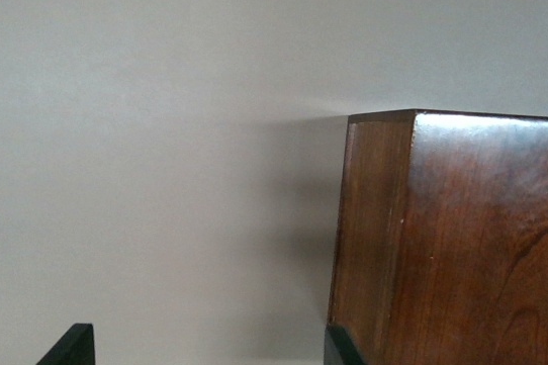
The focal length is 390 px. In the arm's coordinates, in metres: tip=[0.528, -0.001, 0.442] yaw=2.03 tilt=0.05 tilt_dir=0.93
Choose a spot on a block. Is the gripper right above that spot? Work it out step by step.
Block: at (443, 294)
Going straight down, the gripper lands at: (220, 198)
Gap right in the picture ~ 0.240 m
Gap up in the picture ~ -0.081 m
Picture right, in the arm's axes = (cos(yaw), sin(yaw)) = (cos(2.03), sin(2.03)) = (-0.443, 0.896)
Picture up, in the arm's axes = (-sin(yaw), cos(yaw)) = (-0.896, -0.443)
Move = gap right * picture right + gap up * picture up = 0.240 * (-0.443, 0.896) + (-0.081) * (-0.896, -0.443) = (-0.034, 0.251) m
New position = tip + move = (0.528, -0.001) + (-0.034, 0.251) = (0.494, 0.250) m
Length of the move = sqrt((-0.034)**2 + 0.251**2) = 0.253 m
Lined up (within 0.02 m)? 0.253 >= 0.02, so no
